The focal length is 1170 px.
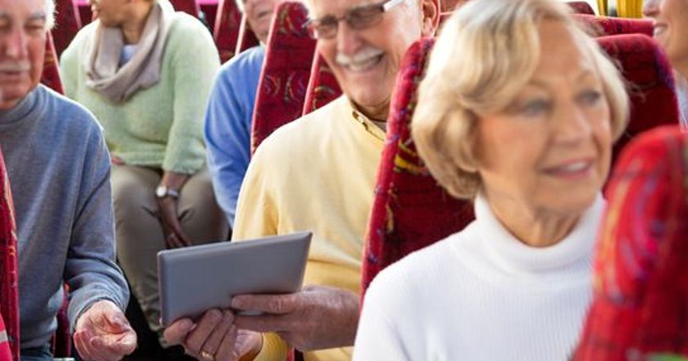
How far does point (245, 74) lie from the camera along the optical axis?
11.1 feet

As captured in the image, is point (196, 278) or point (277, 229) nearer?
point (196, 278)

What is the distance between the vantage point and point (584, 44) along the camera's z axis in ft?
4.01

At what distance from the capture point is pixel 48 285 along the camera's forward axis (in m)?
2.14

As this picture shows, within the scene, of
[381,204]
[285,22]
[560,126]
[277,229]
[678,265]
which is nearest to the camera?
[678,265]

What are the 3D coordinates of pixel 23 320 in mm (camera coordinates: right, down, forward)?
(-586, 257, 2127)

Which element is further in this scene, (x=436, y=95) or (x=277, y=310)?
(x=277, y=310)

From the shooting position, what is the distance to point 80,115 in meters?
2.21

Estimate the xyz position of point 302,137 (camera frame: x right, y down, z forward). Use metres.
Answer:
(-0.07, -0.07, 1.92)

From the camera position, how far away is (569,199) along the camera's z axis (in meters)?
1.16

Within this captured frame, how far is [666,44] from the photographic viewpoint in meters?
2.38

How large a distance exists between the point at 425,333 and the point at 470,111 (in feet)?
0.80

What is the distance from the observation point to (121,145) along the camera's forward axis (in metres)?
3.95

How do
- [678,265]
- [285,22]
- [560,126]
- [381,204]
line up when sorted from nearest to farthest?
[678,265] → [560,126] → [381,204] → [285,22]

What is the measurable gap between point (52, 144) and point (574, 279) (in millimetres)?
1231

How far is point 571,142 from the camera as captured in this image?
1146 mm

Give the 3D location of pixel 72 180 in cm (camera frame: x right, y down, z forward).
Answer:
(-51, 0, 216)

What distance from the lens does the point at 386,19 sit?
6.32 feet

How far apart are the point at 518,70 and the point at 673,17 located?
1.30 metres

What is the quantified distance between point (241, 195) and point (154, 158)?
2044mm

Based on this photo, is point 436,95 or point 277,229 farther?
point 277,229

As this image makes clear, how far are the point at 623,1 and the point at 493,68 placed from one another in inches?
84.0

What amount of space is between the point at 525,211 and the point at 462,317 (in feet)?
0.43
